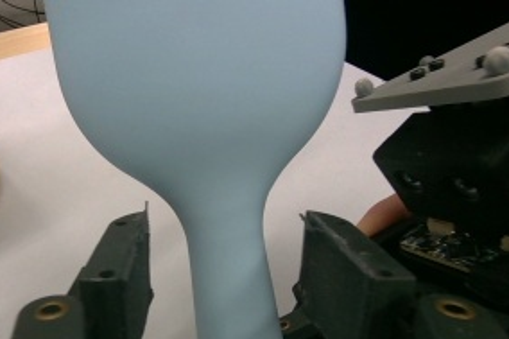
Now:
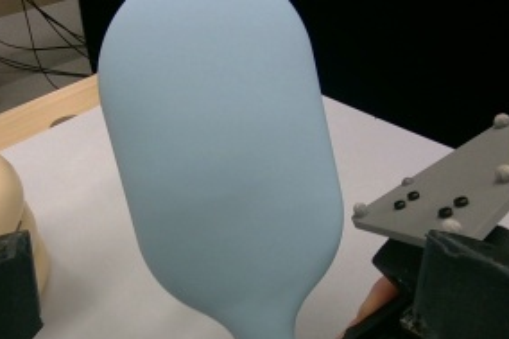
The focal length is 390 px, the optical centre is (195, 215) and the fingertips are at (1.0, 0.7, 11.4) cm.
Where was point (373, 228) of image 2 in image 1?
[382, 101]
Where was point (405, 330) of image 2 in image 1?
[407, 253]
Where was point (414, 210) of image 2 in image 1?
[439, 74]
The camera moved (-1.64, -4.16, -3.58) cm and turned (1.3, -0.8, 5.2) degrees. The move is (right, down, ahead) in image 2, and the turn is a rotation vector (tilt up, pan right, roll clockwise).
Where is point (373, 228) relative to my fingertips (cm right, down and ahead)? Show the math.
Same point in image 1: (382, 101)
Lens distortion: small
Corrected for the turn = (382, 101) rotated by (-1.3, 0.8, -5.2) degrees = (377, 93)
Parallax in y = 93 - 228 = -135 px
Pixels from centre = 93 - 215 = -122 px
Depth = (focal length * move down - pixels from centre * move ahead) / parallax = (390 * (-4.16) - (-122) * (-3.58)) / (-135) = (-1622.4 - 436.76) / (-135) = -2059.16 / (-135) = 15.3 cm
Right of the camera = (x - centre x) * depth / focal length = (373 - 195) * 15.3 / 390 = 7.0 cm
Down from the camera = (y - centre y) * depth / focal length = (228 - 215) * 15.3 / 390 = 0.5 cm
From the fingertips = (right, down, depth) - fingertips = (7.0, 0.5, 15.3) - (1.0, 0.7, 11.4) = (6.0, -0.2, 3.9) cm
Between the fingers? no
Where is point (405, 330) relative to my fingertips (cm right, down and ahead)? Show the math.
Same point in image 1: (407, 253)
Lens distortion: small
Corrected for the turn = (407, 253) rotated by (-1.3, 0.8, -5.2) degrees = (418, 242)
Parallax in y = 242 - 330 = -88 px
Pixels from centre = 242 - 215 = 27 px
Depth = (focal length * move down - pixels from centre * move ahead) / parallax = (390 * (-4.16) - 27 * (-3.58)) / (-88) = (-1622.4 - (-96.66)) / (-88) = -1525.74 / (-88) = 17.3 cm
Right of the camera = (x - centre x) * depth / focal length = (405 - 195) * 17.3 / 390 = 9.3 cm
Down from the camera = (y - centre y) * depth / focal length = (330 - 215) * 17.3 / 390 = 5.1 cm
From the fingertips = (right, down, depth) - fingertips = (9.3, 5.1, 17.3) - (1.0, 0.7, 11.4) = (8.3, 4.4, 5.9) cm
Between the fingers? no
